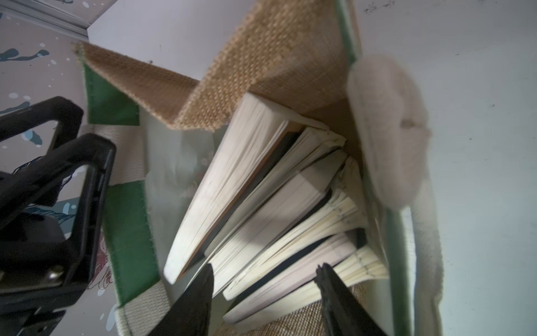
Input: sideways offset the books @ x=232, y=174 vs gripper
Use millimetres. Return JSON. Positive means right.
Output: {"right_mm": -20}
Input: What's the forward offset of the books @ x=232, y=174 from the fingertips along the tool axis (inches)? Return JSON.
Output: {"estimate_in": 1.2}
